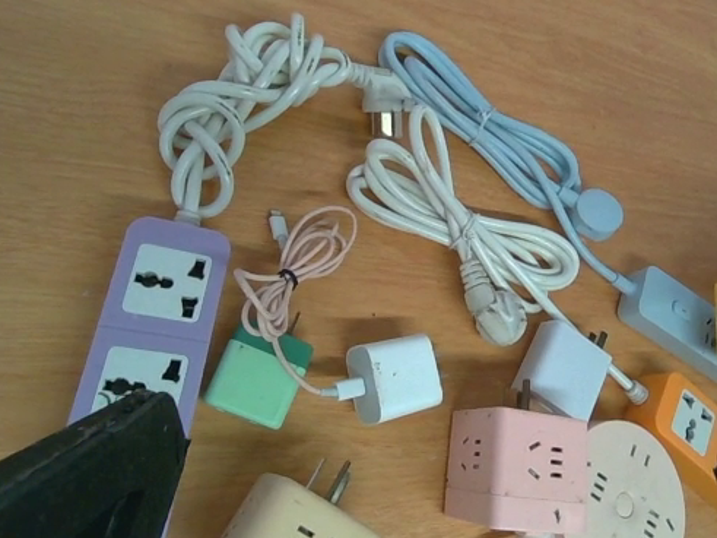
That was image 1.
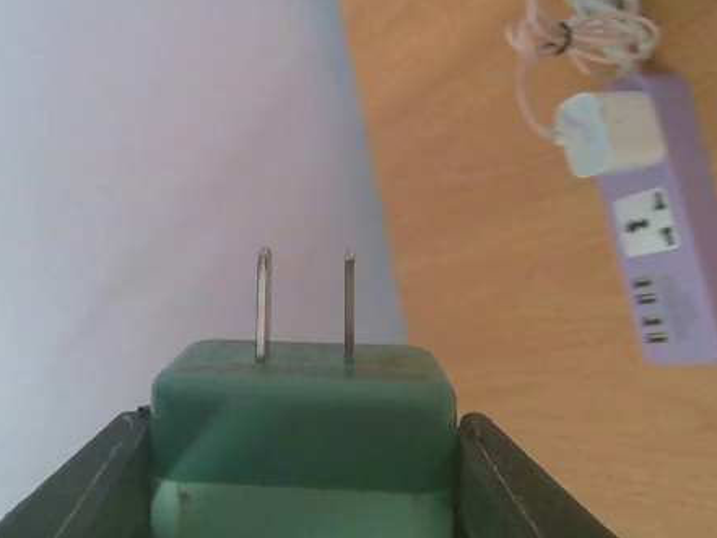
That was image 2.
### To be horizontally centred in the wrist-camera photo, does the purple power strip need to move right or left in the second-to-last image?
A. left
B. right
B

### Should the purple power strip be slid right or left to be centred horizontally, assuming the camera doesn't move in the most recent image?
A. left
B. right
A

